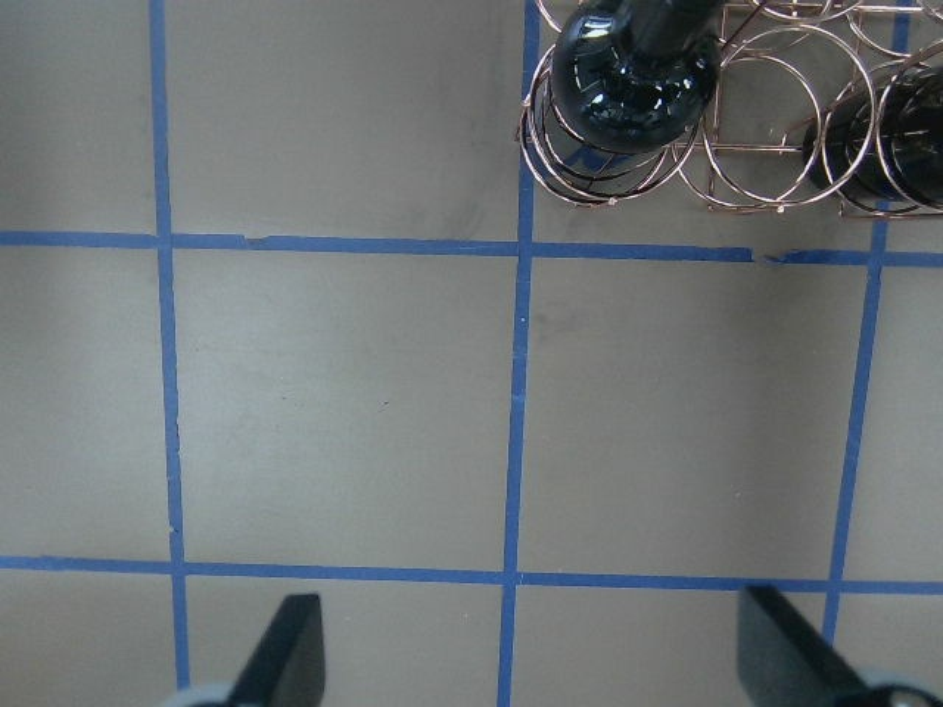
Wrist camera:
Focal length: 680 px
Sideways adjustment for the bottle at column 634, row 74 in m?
right: 0.050
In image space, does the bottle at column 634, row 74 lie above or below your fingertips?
above
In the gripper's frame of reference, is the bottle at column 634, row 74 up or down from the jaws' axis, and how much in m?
up: 0.158
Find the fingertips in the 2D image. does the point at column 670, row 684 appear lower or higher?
lower
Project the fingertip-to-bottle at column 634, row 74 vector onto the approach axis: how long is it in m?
0.122
